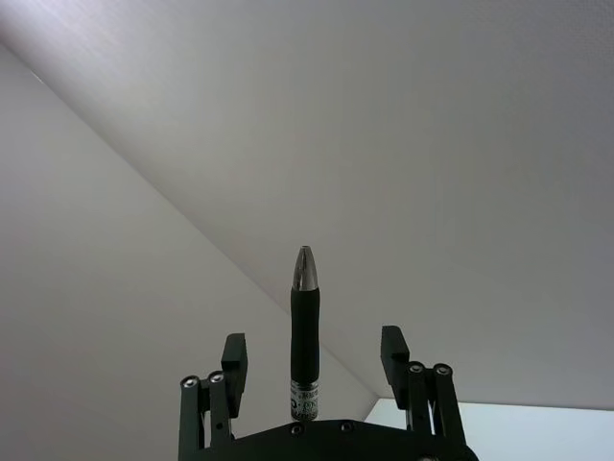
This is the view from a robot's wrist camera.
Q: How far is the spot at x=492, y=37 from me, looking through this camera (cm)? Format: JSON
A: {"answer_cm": 19.9}
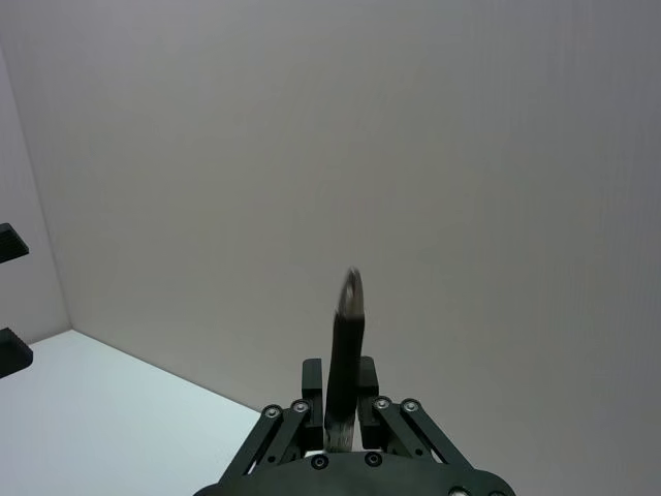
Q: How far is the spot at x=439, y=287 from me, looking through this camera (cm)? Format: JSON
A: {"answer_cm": 30.2}
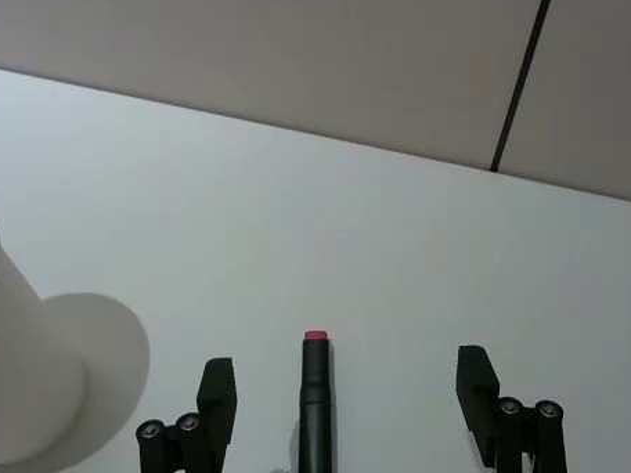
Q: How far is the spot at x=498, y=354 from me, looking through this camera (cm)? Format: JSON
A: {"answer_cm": 28.7}
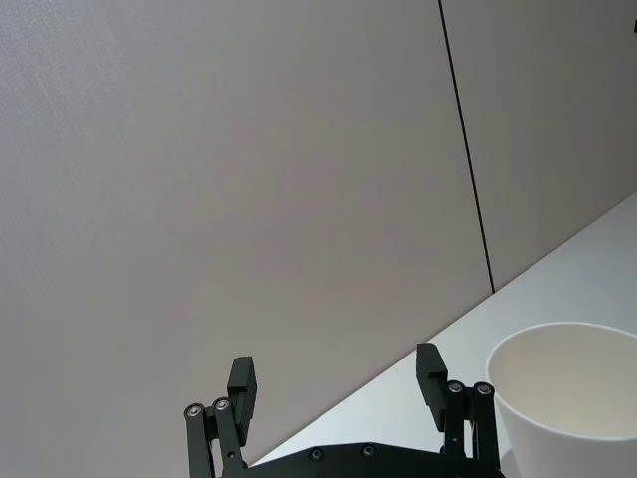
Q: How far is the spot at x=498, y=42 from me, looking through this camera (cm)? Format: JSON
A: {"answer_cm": 44.7}
